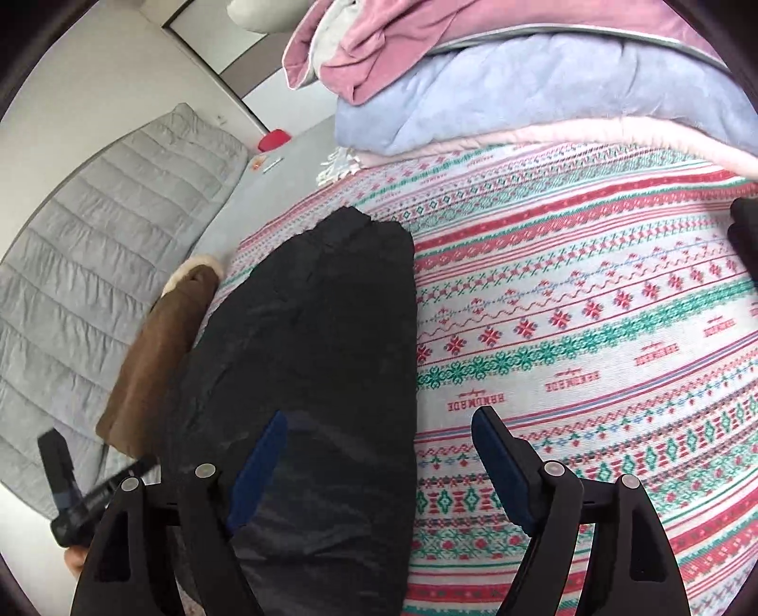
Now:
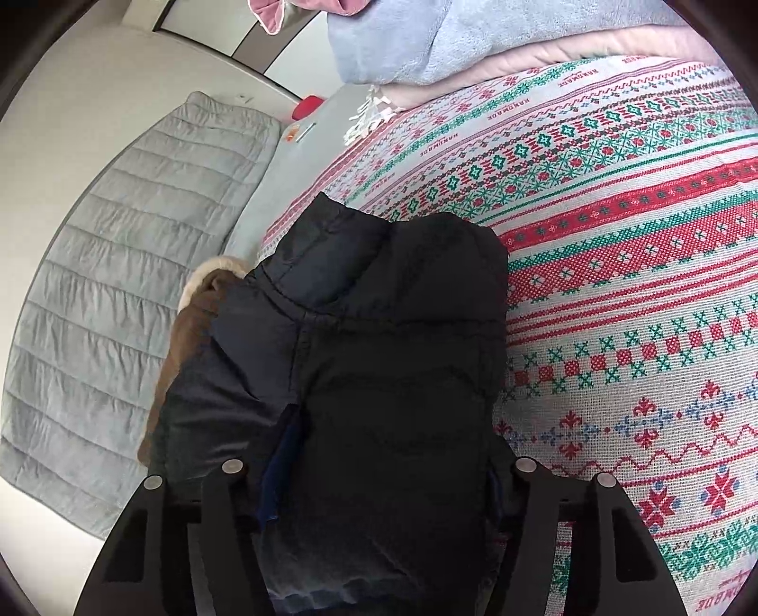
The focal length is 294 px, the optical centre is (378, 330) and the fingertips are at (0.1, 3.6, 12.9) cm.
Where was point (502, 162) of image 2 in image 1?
[421, 210]
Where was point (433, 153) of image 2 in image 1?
[383, 201]
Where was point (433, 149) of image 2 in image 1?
[383, 199]
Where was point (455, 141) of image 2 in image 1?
[398, 195]
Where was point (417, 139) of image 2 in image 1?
[374, 190]
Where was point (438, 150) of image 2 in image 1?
[387, 200]
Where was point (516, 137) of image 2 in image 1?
[432, 197]
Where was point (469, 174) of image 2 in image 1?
[403, 215]
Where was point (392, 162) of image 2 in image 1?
[355, 204]
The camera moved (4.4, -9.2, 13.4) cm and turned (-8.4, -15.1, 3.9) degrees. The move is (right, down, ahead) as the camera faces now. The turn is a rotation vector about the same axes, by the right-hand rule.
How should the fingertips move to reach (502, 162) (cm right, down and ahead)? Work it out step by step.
In image 1: (421, 210)
Lens distortion: too large to triangulate
Depth: about 15.8 cm
Right of the camera: about 8.2 cm
Down from the camera: about -11.2 cm
From the fingertips = (right, down, depth) - fingertips = (8.2, -11.2, 15.8) - (0.1, 3.6, 12.9) = (8.1, -14.8, 2.9) cm
Between the fingers? no
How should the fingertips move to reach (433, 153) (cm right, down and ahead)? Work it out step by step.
In image 1: (383, 201)
Lens distortion: too large to triangulate
Depth: about 21.8 cm
Right of the camera: about 4.7 cm
Down from the camera: about -15.5 cm
From the fingertips = (right, down, depth) - fingertips = (4.7, -15.5, 21.8) - (0.1, 3.6, 12.9) = (4.6, -19.1, 8.9) cm
Between the fingers? no
